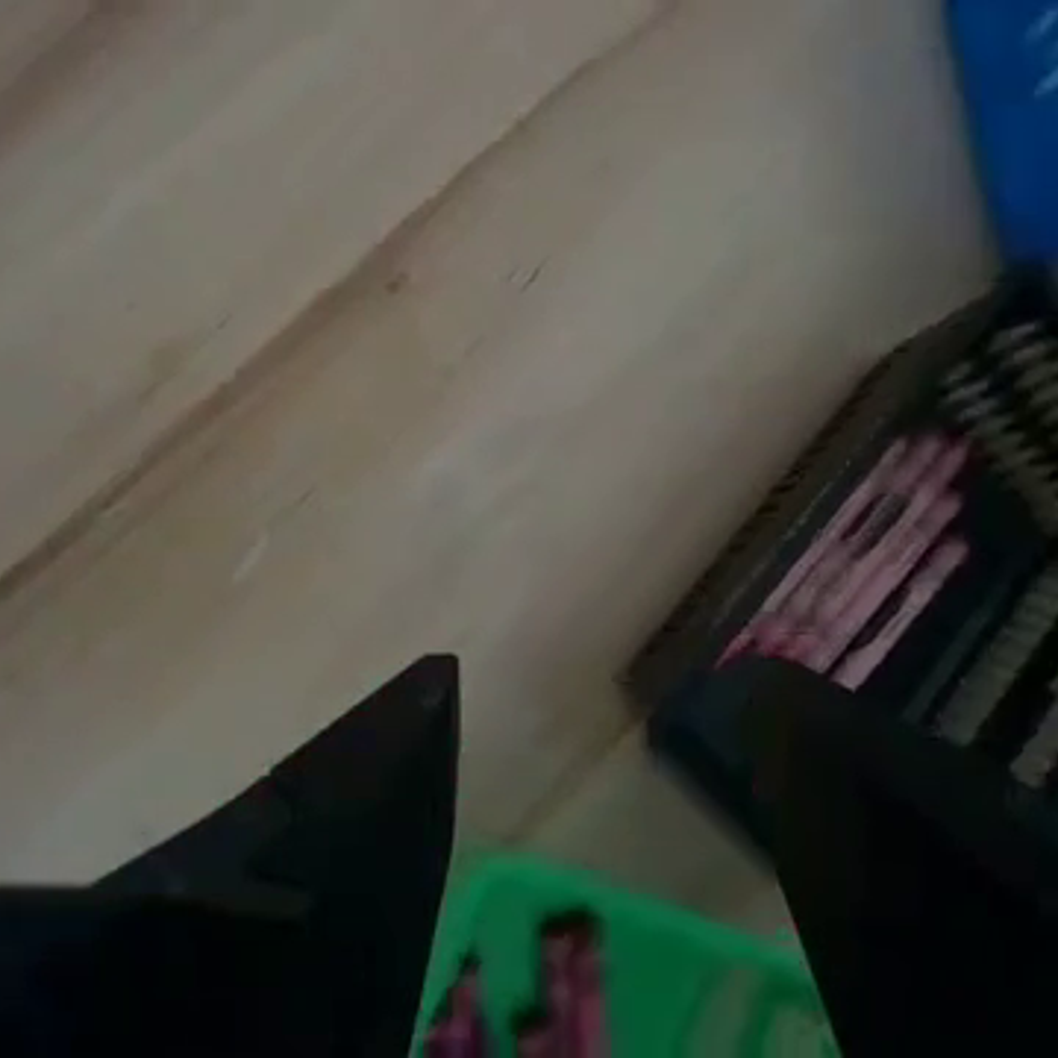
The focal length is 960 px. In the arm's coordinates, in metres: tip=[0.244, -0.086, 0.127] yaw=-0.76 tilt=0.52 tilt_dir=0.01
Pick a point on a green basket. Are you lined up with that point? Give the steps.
Green basket: at (709, 988)
Spot straight below the gripper: (358, 616)
Gap right in the image ≈ 0.097 m
Gap up in the image ≈ -0.108 m
Image right, in the arm's axes = (cos(yaw), sin(yaw)) = (cos(-0.76), sin(-0.76)) = (0.725, -0.689)
Image up, in the arm's axes = (-sin(yaw), cos(yaw)) = (0.689, 0.725)
Move = gap right × image right + gap up × image up = 0.097 × (0.725, -0.689) + (-0.108) × (0.689, 0.725) = (-0.004, -0.145) m
New position = tip + move = (0.244, -0.086) + (-0.004, -0.145) = (0.240, -0.231) m
Length of the move = √((-0.004)² + (-0.145)²) = 0.145 m
Lined up (within 0.02 m)? 0.145 ≥ 0.02, so no
